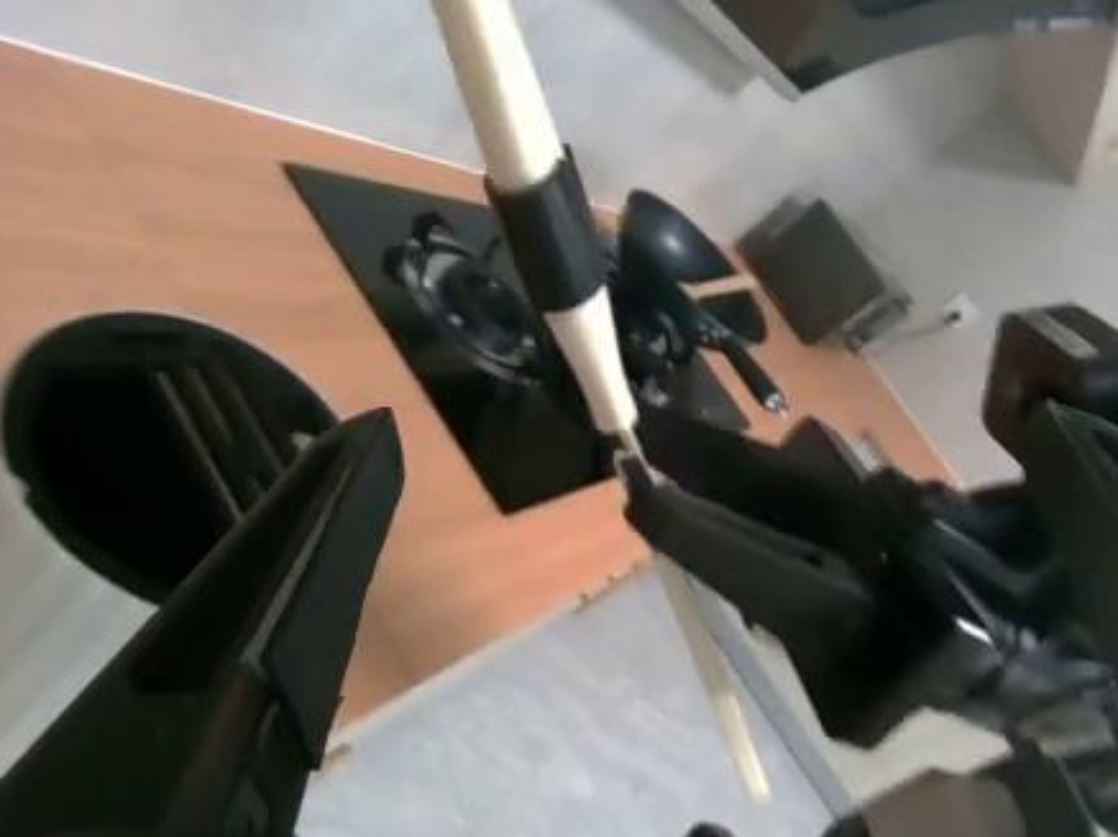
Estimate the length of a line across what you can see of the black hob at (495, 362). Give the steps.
Real size ≈ 39.9 cm
Endpoints: (384, 185), (575, 488)
Apparent size = √((575 − 384)² + (488 − 185)²) = 358 px
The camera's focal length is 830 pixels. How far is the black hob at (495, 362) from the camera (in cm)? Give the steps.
Distance from the camera = focal length × real size / apparent size = 830 × 39.9 / 358 = 92.5 cm
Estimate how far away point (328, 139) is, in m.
0.890
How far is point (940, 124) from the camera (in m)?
1.769
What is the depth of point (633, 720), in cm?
200.5
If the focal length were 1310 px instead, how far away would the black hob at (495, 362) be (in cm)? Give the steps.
Distance from the camera = focal length × real size / apparent size = 1310 × 39.9 / 358 = 146.0 cm
